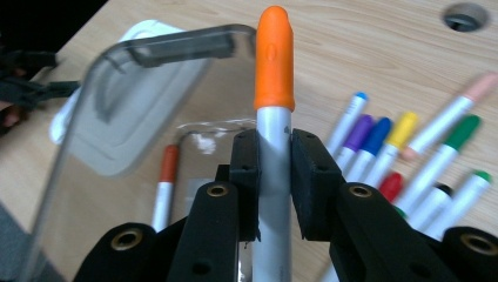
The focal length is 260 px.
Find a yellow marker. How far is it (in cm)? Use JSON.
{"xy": [405, 126], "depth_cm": 26.1}
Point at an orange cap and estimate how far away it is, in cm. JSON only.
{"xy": [274, 35], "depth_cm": 10.2}
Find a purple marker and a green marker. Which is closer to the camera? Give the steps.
Purple marker: pixel (358, 133), depth ≈ 26.8 cm
Green marker: pixel (406, 202), depth ≈ 23.4 cm
Depths: 23.4 < 26.8
Closer: green marker
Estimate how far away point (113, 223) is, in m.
0.302
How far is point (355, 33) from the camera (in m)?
0.338
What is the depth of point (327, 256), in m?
0.243
